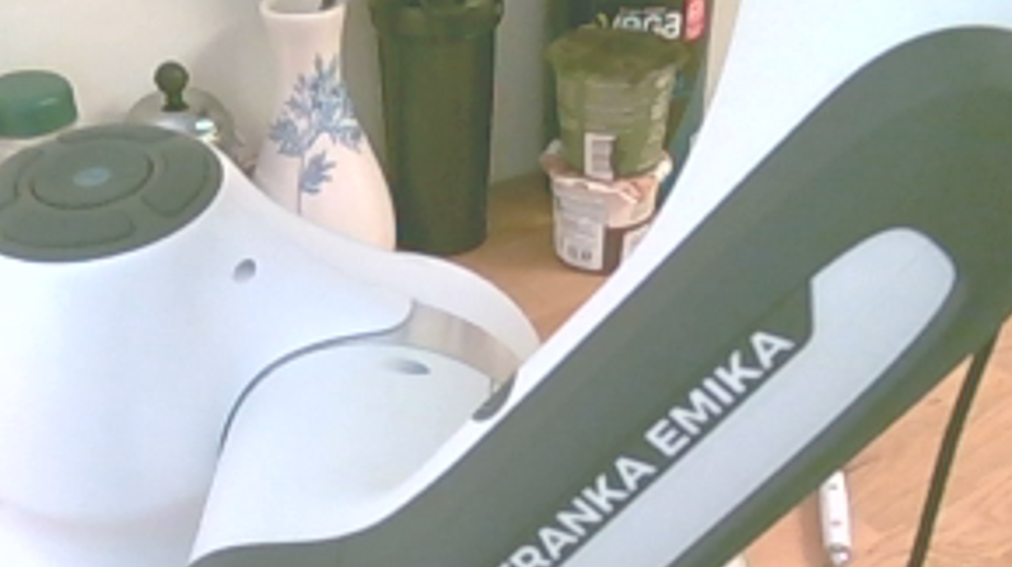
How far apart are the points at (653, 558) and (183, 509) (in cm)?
16.3
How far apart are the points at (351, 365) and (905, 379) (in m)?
0.153
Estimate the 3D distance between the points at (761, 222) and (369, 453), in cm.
12.6
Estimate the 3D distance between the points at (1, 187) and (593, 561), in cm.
18.9
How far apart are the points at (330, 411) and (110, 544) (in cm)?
9.0
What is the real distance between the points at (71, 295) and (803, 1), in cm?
18.9
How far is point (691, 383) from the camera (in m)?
0.267
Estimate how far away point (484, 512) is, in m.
0.286
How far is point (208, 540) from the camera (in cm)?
34.7
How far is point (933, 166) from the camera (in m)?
0.245
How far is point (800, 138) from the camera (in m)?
0.252
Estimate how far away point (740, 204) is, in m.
0.256
